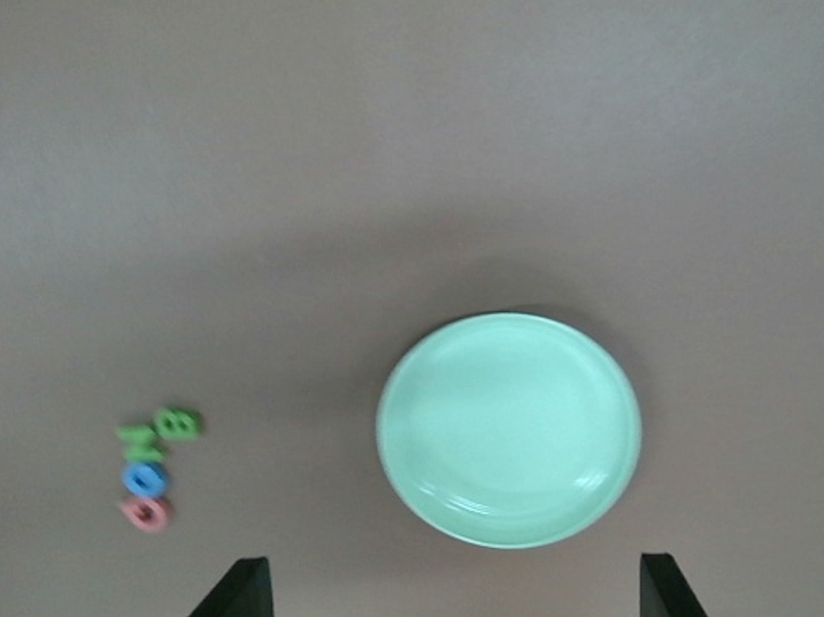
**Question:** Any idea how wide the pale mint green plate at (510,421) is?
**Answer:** 20.0 centimeters

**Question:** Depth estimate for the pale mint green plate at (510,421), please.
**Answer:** 49.8 centimeters

